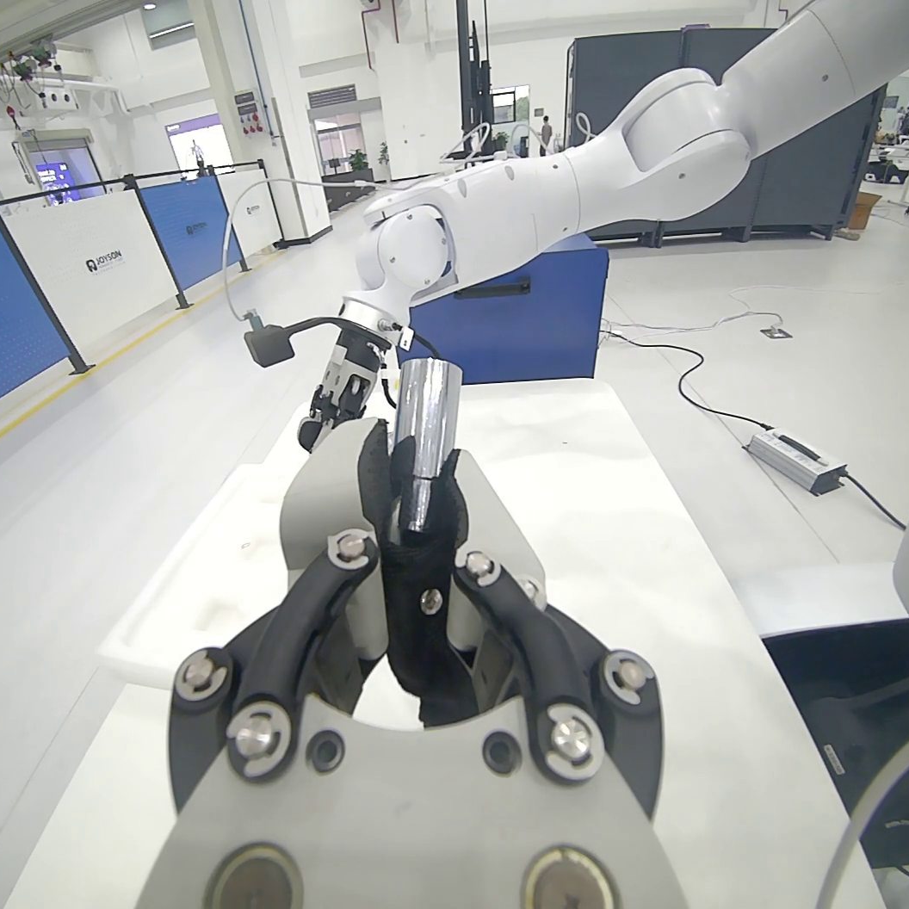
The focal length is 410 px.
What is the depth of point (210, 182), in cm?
438.2
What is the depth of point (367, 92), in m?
6.241
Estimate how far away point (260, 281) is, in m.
4.692
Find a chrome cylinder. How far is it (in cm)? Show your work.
Pixel: (429, 383)
Edges: (417, 531), (432, 358)
Span in pixels = √((432 − 417)² + (531 − 358)²) = 174 px
Physical span ≈ 5.6 cm
Distance from the camera = focal length × physical span / span in pixels = 410 × 5.6 / 174 = 13.2 cm
